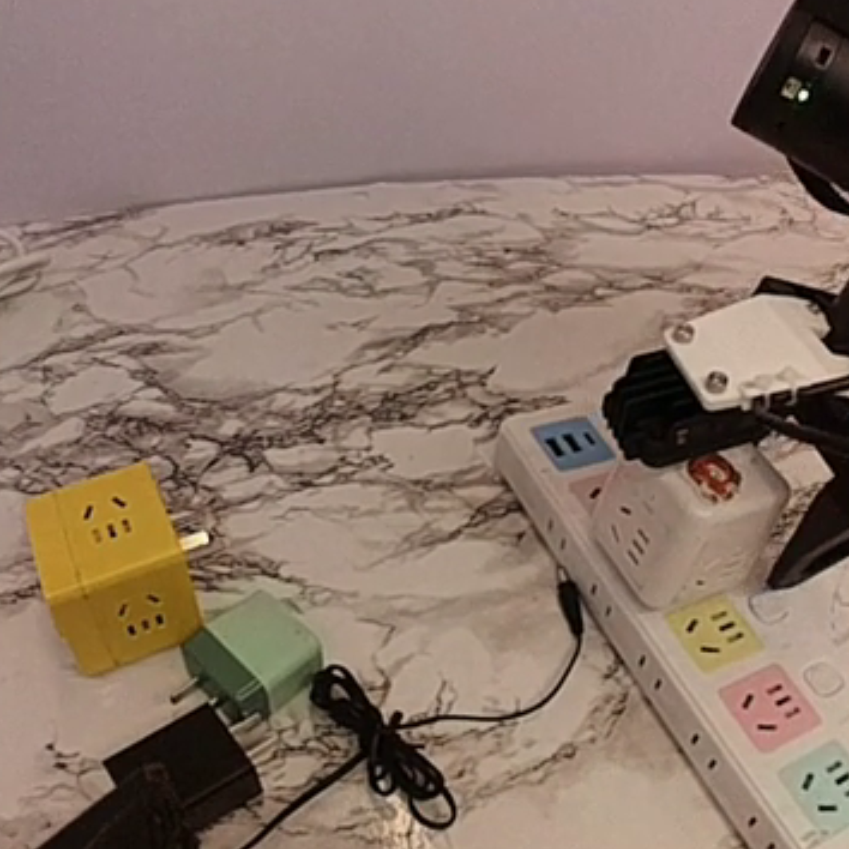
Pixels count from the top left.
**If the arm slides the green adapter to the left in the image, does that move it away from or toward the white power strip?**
away from

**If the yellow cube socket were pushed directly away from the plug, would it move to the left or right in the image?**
left

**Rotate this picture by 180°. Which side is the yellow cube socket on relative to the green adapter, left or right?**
right

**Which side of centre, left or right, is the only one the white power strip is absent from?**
left

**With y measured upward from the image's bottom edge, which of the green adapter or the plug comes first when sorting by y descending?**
the plug

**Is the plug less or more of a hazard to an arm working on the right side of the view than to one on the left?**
more

